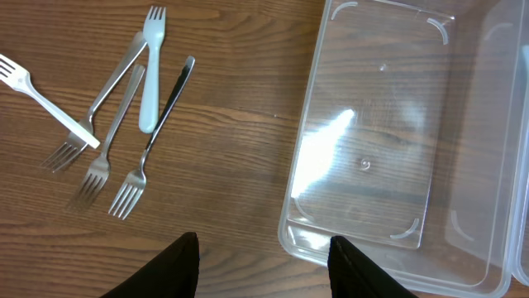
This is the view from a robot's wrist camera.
Fingertips: closer than 8.2 inches to the white plastic utensil at (13, 74)?
A: Yes
B: No
B
Fingertips: closer than 5 inches to the metal fork at (133, 187)?
A: Yes
B: No
B
